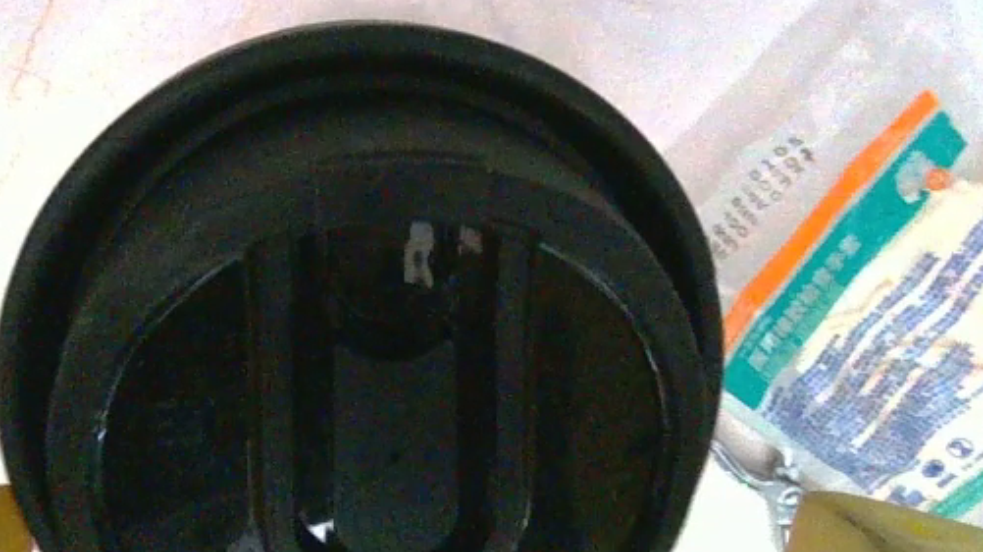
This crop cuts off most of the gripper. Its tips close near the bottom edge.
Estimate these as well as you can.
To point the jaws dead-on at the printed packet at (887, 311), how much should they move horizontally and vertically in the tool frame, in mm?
Move 117 millimeters right and 25 millimeters down.
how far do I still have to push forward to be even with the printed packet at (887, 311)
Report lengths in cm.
9.3 centimeters from the fingertips.
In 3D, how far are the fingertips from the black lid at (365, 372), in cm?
approx 2.1 centimeters
